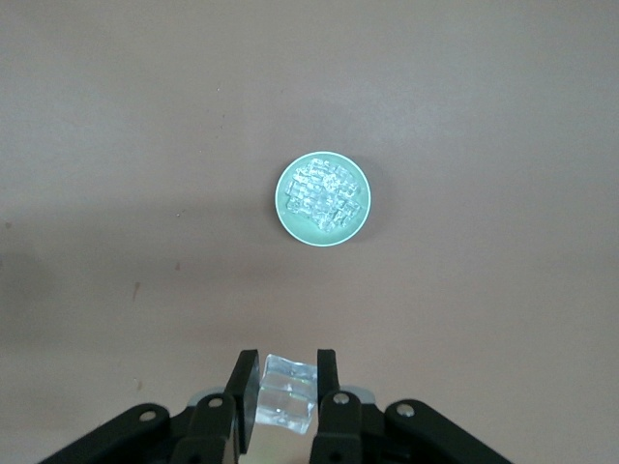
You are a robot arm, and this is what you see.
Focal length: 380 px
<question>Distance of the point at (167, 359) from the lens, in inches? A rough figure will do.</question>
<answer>25 inches</answer>
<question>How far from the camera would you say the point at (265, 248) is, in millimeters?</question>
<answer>599 millimeters</answer>
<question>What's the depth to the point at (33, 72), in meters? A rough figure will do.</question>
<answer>0.55 meters</answer>
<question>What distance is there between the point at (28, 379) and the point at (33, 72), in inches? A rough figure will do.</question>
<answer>21 inches</answer>
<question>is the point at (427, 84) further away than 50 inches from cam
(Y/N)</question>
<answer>N</answer>
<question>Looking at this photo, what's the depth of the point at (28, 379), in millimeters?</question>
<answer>662 millimeters</answer>
